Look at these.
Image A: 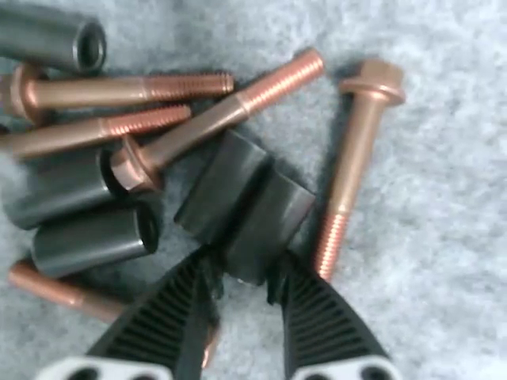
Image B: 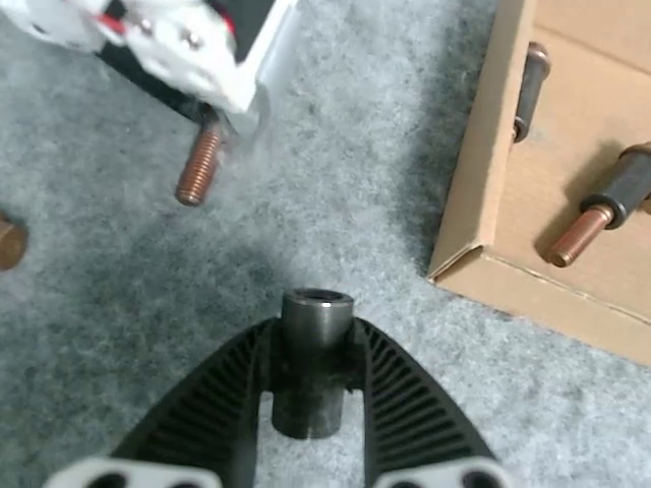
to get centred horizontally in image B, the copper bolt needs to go left.
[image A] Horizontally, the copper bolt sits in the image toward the right.
